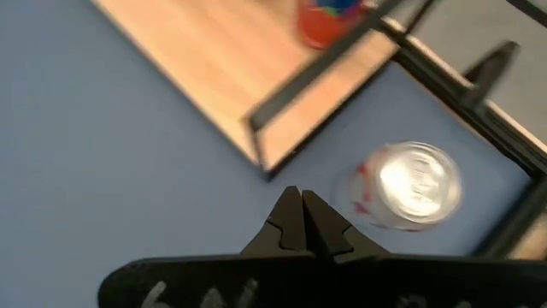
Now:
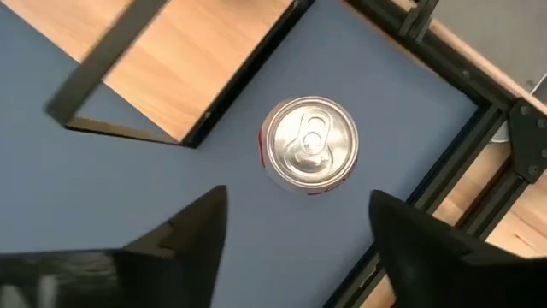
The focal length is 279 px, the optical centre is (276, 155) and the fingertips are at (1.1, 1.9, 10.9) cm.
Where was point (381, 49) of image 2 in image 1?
[441, 117]
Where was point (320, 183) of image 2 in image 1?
[423, 219]
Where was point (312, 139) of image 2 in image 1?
[421, 178]
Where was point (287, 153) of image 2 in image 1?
[398, 186]
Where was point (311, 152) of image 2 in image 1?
[421, 189]
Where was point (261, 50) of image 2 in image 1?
[342, 102]
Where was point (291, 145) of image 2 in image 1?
[403, 180]
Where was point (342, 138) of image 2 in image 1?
[446, 181]
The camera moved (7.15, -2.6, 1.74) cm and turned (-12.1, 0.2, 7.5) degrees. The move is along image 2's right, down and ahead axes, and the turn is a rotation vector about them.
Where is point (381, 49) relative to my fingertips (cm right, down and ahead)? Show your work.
Match in image 1: (441, 117)
Lens distortion: small
Without the rotation = (441, 117) rotated by (12.1, -0.2, -7.5) degrees = (439, 31)
Shift in x = 439 − 381 = 58 px
Pixels from centre = 439 − 276 = 163 px
Depth = (focal length × move right − pixels from centre × move ahead) ÷ shift = (279 × 7.15 − 163 × 1.74) ÷ 58 = (1994.85 − 283.62) ÷ 58 = 1711.23 ÷ 58 = 29.5 cm
Right of the camera = (x − centre x) × depth ÷ focal length = (381 − 276) × 29.5 ÷ 279 = 11.1 cm
Down from the camera = (y − centre y) × depth ÷ focal length = (49 − 155) × 29.5 ÷ 279 = -11.2 cm
From the fingertips = (right, down, depth) − fingertips = (11.1, -11.2, 29.5) − (1.1, 1.9, 10.9) = (10.0, -13.1, 18.6) cm
Is that point where the fingertips would close? no
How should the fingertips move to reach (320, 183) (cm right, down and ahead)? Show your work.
Match in image 1: (423, 219)
Lens distortion: small
Without the rotation = (423, 219) rotated by (12.1, -0.2, -7.5) degrees = (422, 140)
Shift in x = 422 − 320 = 102 px
Pixels from centre = 422 − 276 = 146 px
Depth = (focal length × move right − pixels from centre × move ahead) ÷ shift = (279 × 7.15 − 146 × 1.74) ÷ 102 = (1994.85 − 254.04) ÷ 102 = 1740.81 ÷ 102 = 17.1 cm
Right of the camera = (x − centre x) × depth ÷ focal length = (320 − 276) × 17.1 ÷ 279 = 2.7 cm
Down from the camera = (y − centre y) × depth ÷ focal length = (183 − 155) × 17.1 ÷ 279 = 1.7 cm
From the fingertips = (right, down, depth) − fingertips = (2.7, 1.7, 17.1) − (1.1, 1.9, 10.9) = (1.6, -0.2, 6.2) cm
Is that point where the fingertips would close? no
